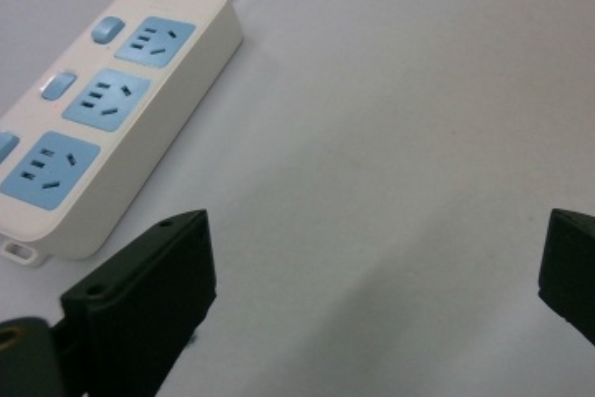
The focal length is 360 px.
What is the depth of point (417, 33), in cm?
22.5
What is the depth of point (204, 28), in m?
0.20
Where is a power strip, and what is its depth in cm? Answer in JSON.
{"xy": [98, 116], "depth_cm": 17.2}
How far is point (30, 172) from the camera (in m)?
0.16
